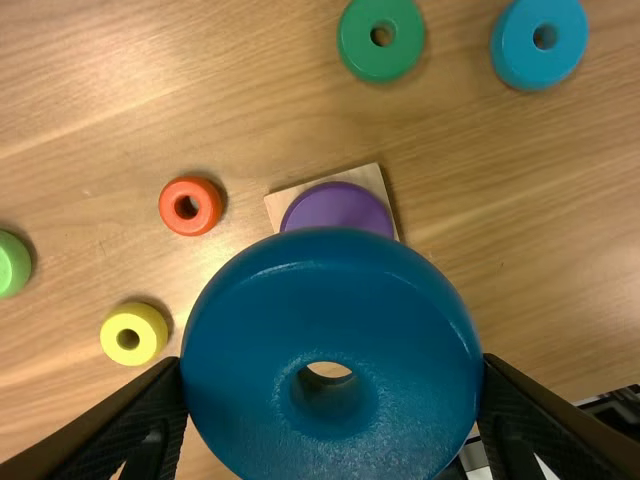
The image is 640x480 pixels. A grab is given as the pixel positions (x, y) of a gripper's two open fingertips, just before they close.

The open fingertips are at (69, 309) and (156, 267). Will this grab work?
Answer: No

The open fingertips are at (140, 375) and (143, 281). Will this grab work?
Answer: Yes

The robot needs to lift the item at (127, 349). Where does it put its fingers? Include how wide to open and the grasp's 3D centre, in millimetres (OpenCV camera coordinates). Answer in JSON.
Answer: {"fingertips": [[105, 298], [172, 358]], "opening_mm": 70, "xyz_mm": [-144, 72, 306]}

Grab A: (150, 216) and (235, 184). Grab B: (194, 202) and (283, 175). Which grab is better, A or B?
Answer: A

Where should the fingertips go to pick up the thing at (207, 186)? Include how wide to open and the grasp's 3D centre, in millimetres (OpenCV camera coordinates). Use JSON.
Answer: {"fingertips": [[175, 163], [212, 244]], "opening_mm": 65, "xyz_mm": [-95, -25, 288]}

